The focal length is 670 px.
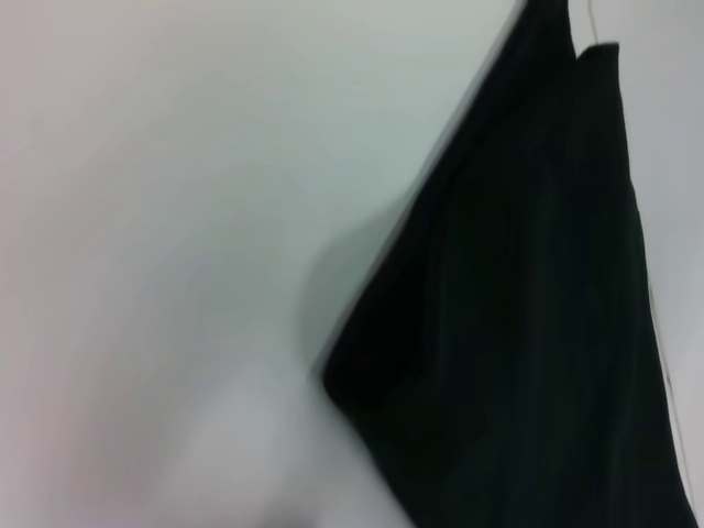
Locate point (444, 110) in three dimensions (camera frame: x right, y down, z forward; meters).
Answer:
(0.034, -0.053, 0.226)

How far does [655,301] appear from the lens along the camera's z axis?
47.2 centimetres

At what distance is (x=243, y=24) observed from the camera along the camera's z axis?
15.1 centimetres

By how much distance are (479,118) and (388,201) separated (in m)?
0.066

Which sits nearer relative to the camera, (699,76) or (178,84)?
(178,84)

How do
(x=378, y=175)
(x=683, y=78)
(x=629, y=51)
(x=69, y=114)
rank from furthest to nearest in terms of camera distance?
(x=683, y=78) → (x=629, y=51) → (x=378, y=175) → (x=69, y=114)

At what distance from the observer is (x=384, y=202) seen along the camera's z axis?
0.202 meters

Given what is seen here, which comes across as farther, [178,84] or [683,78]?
[683,78]

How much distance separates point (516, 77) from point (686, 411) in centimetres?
45.9

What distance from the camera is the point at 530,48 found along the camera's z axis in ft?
0.896

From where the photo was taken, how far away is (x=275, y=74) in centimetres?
16.1

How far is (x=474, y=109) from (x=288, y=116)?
101 millimetres

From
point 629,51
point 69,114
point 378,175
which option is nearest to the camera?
point 69,114

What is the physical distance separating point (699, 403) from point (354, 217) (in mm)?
585

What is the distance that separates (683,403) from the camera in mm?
584

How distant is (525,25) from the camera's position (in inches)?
10.58

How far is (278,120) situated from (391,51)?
5.4 cm

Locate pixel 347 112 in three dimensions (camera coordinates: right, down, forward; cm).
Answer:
(0.1, -4.2, 18.3)

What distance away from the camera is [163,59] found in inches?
5.35

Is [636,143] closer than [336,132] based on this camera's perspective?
No

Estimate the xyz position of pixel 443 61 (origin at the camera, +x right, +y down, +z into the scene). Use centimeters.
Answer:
(3.3, -6.8, 22.3)

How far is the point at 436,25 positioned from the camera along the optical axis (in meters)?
0.217

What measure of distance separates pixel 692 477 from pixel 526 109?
0.528 m
